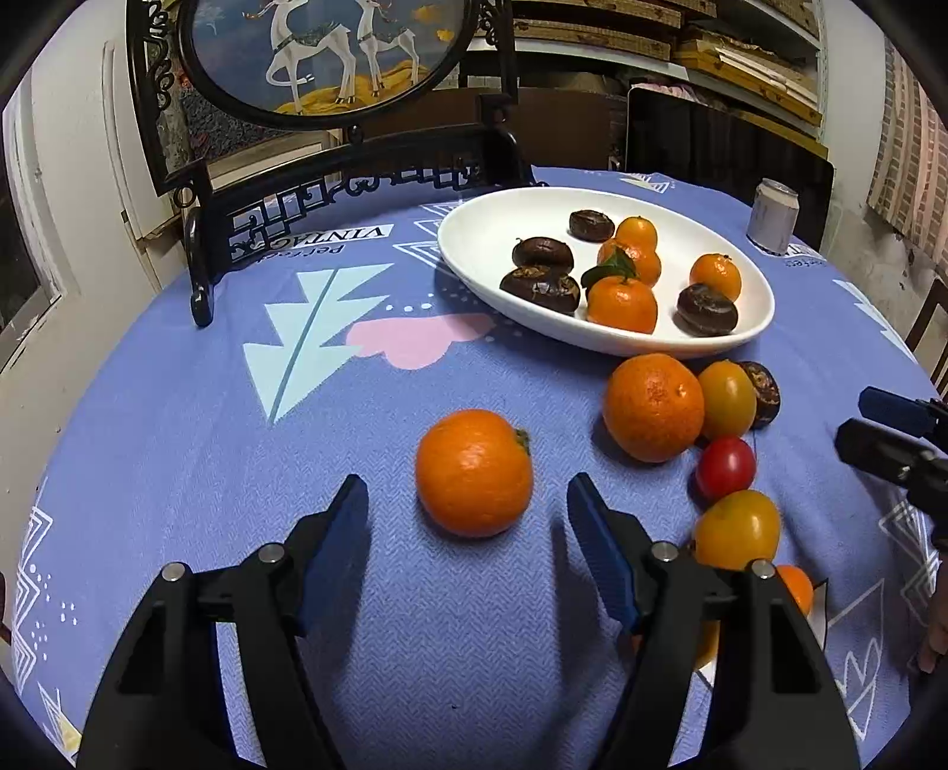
If the gripper were lined up over the mandarin seen at column 474, row 472 but meant to reach the red tomato seen at column 726, row 465, which way should it shift in the image, right or left? Format: JSON
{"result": "right"}
Moving from the red tomato seen at column 726, row 465 to the mandarin seen at column 474, row 472, does the horizontal pixel coordinate increase? Format: JSON
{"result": "no"}
